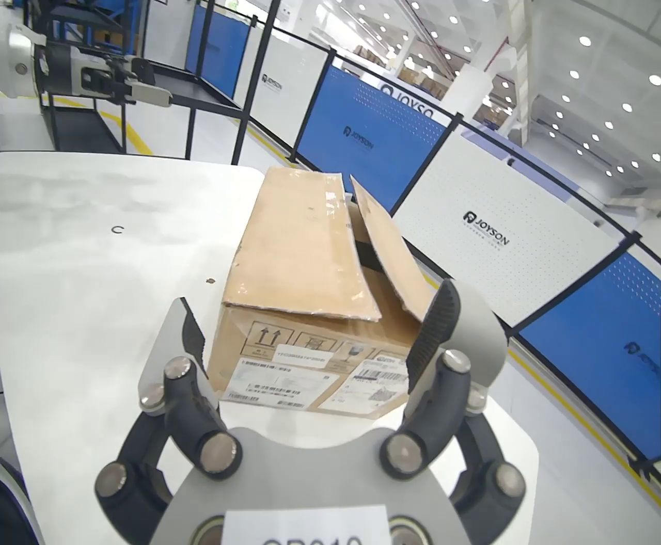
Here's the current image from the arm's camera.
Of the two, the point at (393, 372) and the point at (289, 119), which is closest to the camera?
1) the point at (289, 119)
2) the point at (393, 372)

2)

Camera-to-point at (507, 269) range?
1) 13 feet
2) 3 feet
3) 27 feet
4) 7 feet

4)

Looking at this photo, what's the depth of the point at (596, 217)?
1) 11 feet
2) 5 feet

2)

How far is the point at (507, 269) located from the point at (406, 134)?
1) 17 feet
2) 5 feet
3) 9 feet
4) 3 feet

2)

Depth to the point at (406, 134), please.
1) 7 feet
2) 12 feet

1)

